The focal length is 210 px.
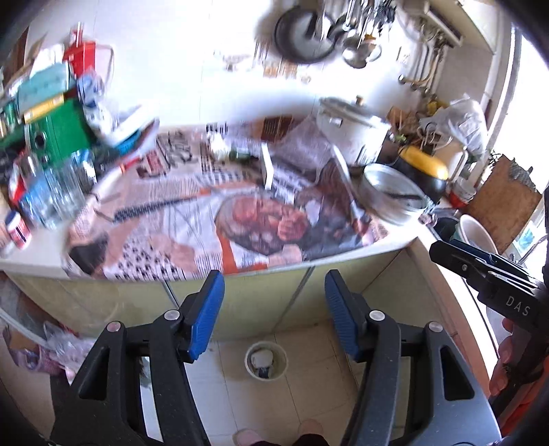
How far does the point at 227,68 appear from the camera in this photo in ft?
1.842

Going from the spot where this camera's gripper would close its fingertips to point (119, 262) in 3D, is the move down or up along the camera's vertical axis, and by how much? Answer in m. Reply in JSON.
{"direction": "down", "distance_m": 0.039}

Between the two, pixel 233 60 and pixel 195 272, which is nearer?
pixel 195 272

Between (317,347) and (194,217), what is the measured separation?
3.024 feet

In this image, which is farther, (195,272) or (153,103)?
(153,103)

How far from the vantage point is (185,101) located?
1.975 ft

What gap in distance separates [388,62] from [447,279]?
0.879 meters

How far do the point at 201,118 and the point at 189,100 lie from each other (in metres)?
0.085

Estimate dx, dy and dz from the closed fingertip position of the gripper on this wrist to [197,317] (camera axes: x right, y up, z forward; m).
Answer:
(-0.032, -0.005, -0.054)

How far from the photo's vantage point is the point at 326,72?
0.644 m

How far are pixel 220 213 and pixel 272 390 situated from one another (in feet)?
2.847

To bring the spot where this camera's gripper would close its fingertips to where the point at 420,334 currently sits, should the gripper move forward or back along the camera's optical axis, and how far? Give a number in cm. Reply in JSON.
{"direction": "back", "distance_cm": 6.8}

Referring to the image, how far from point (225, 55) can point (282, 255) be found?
2.147 ft

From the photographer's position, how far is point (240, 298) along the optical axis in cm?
51.6

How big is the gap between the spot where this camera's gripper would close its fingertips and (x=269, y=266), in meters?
0.254

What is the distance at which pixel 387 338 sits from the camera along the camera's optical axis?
60mm

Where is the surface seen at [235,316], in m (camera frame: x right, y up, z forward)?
(-0.128, -0.306, 0.620)

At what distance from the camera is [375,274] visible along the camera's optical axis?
26.26 inches

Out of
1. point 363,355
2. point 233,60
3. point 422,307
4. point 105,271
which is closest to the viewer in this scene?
point 363,355

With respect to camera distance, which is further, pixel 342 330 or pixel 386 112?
pixel 386 112

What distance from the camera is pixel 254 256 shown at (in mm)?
372

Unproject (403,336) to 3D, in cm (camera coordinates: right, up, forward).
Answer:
(5.1, -4.6, 6.3)

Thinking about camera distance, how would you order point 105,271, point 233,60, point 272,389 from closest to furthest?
point 105,271
point 233,60
point 272,389

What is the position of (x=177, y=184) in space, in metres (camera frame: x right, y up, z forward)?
(-0.241, 0.092, 0.478)

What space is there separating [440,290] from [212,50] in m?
0.997

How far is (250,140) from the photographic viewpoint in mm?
706

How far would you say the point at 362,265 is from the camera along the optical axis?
22.12 inches
